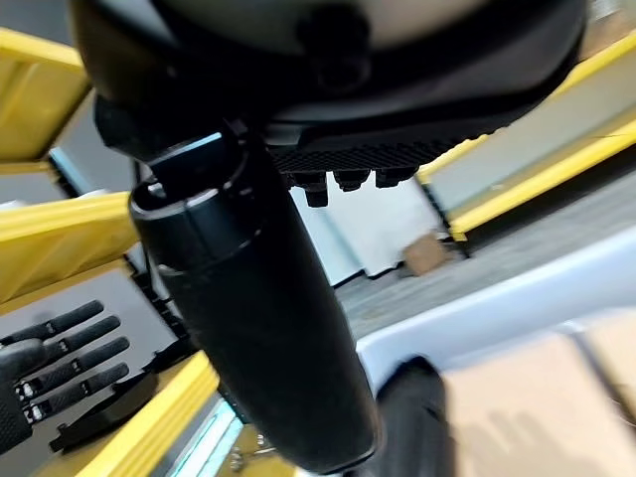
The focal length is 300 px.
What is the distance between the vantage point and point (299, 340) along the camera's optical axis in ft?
0.212

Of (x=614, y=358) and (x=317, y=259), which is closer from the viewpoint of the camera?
(x=317, y=259)

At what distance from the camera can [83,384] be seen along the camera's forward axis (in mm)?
275

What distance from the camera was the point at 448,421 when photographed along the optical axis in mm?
360

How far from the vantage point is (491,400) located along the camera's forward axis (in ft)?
1.152

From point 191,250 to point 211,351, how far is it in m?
0.025

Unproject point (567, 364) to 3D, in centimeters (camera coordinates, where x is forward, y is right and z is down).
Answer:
(33.5, 28.2, 13.1)

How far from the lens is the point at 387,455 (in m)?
0.352

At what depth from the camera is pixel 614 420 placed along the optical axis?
10.23 inches

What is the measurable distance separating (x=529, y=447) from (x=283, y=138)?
1.217ft

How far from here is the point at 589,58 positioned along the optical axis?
130.2cm

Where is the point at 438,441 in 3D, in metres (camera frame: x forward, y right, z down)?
(0.343, 0.139, 0.222)

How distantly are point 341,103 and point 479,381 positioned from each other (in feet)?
1.432

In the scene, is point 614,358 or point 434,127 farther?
point 614,358

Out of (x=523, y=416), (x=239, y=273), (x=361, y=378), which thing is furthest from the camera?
(x=523, y=416)

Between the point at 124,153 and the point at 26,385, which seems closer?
the point at 124,153

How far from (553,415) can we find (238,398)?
361 millimetres

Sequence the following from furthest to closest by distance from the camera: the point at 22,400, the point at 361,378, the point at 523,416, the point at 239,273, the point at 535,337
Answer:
the point at 535,337 → the point at 523,416 → the point at 22,400 → the point at 361,378 → the point at 239,273

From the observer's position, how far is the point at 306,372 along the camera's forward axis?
6.8cm

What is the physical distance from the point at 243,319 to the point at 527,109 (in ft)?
0.235

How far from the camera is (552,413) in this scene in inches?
11.71

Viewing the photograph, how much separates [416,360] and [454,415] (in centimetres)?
10.8

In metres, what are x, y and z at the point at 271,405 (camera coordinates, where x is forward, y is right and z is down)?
(0.071, -0.011, 0.037)
